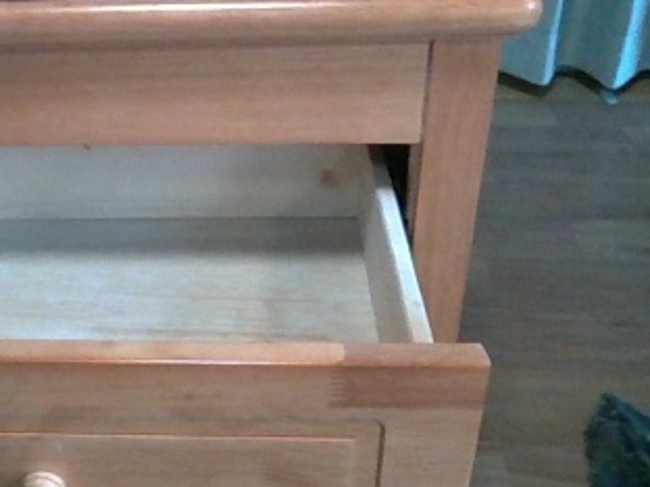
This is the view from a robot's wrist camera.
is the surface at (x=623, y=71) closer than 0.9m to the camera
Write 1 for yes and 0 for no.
0

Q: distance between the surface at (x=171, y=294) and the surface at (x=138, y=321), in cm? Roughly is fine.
Straight line: 3cm.

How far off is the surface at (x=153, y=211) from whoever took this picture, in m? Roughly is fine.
About 0.60m.

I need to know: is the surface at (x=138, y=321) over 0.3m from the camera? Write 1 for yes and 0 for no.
1

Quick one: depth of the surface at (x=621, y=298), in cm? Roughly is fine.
Approximately 105cm.

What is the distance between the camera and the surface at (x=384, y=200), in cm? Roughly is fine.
Approximately 50cm.

